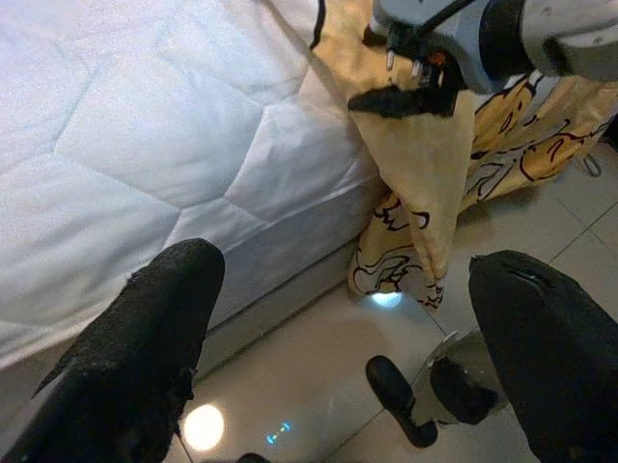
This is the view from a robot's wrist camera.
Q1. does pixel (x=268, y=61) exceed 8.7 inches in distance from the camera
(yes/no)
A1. Yes

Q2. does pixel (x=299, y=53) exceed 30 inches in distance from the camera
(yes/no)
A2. No

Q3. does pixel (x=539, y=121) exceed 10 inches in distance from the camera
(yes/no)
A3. Yes

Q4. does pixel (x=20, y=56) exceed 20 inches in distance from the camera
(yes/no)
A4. No

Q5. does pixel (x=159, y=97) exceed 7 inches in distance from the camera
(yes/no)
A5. Yes

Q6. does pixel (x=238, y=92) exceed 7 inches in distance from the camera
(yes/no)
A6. Yes

